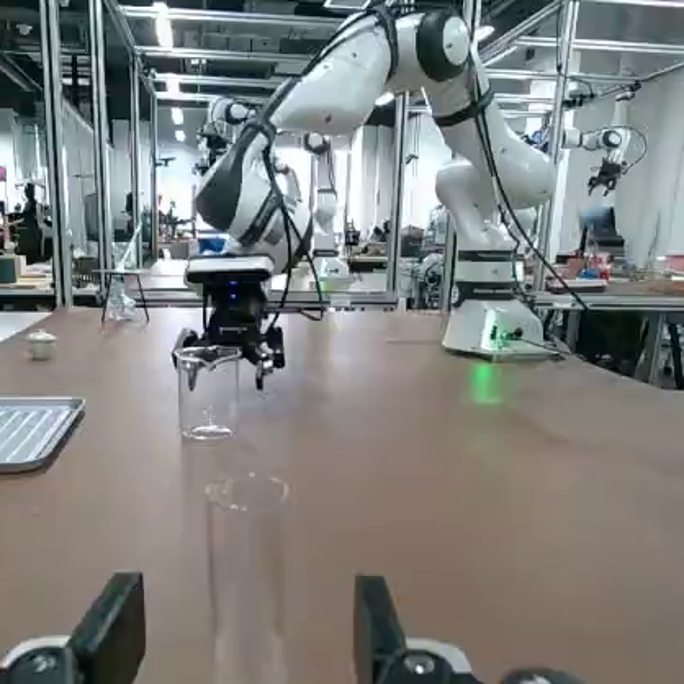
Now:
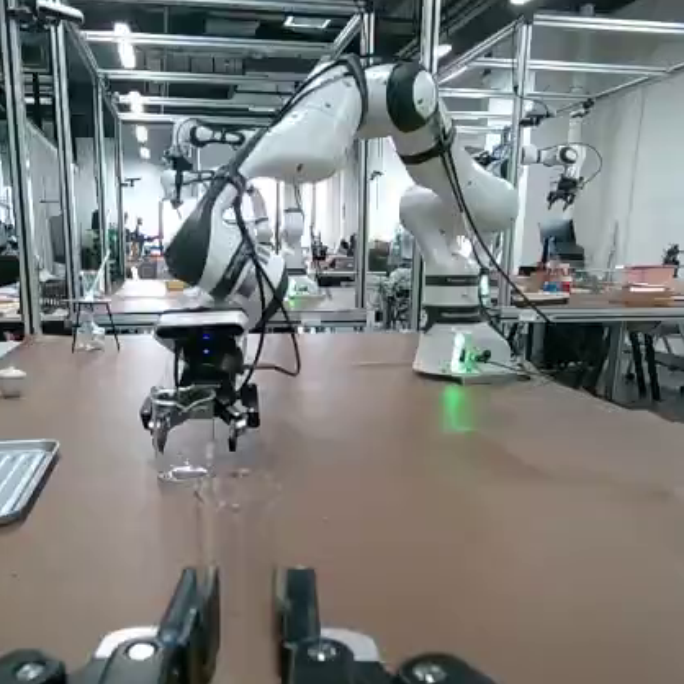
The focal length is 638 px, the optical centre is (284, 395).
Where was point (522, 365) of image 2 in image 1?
[556, 345]
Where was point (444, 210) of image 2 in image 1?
[479, 183]
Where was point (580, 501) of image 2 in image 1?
[611, 471]
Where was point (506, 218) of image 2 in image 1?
[541, 191]
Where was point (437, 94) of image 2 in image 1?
[477, 58]
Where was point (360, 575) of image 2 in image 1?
[382, 529]
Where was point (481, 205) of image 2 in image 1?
[515, 175]
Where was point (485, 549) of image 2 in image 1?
[510, 511]
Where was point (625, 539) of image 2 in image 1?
[658, 507]
